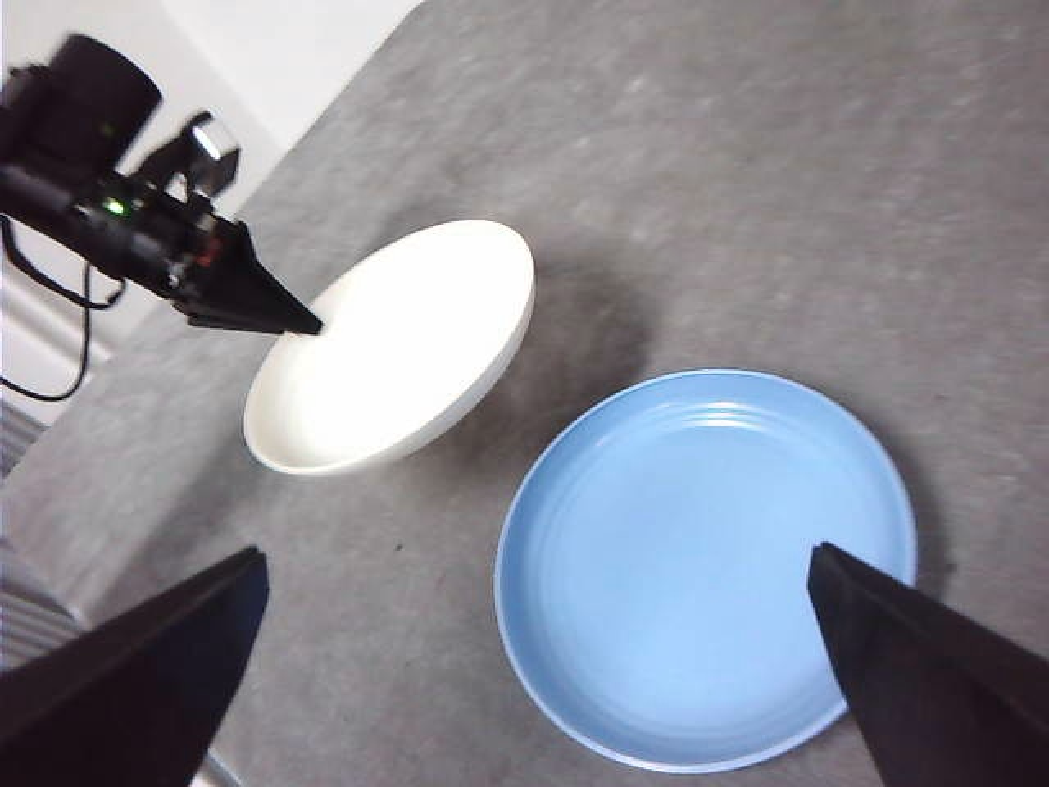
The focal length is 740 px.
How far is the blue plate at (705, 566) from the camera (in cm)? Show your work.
Physical size ≈ 19.5 cm
Edge pixels: (599, 752), (799, 384)
Size in pixels = √((799 − 599)² + (752 − 384)²) = 419 px
Distance from the camera = focal length × physical size / size in pixels = 740 × 19.5 / 419 = 34.4 cm
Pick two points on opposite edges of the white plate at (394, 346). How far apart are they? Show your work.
Physical size ≈ 19.2 cm
Edge pixels: (277, 470), (516, 231)
Size in pixels = √((516 − 277)² + (470 − 231)²) = 338 px
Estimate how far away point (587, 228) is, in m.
0.545
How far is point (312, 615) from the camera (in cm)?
45.3
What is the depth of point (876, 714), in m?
0.103
